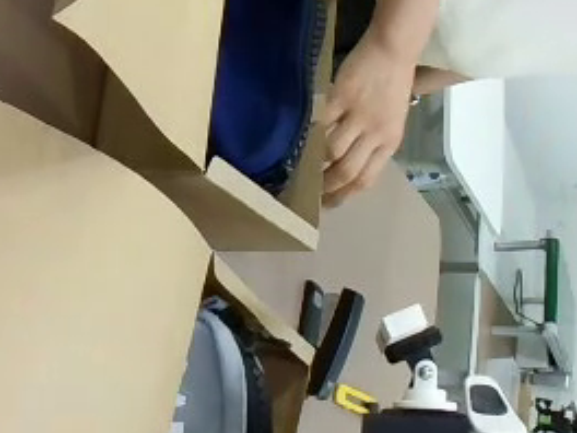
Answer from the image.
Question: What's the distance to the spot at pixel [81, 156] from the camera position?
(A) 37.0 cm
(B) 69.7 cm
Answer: (A) 37.0 cm

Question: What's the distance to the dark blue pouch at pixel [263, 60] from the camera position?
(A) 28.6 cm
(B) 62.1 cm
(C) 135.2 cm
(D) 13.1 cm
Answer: (B) 62.1 cm

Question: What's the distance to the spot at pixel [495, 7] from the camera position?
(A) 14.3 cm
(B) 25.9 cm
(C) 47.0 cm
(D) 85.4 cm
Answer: (D) 85.4 cm

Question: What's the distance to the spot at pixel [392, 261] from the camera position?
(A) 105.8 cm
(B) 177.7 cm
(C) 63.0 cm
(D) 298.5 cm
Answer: (A) 105.8 cm

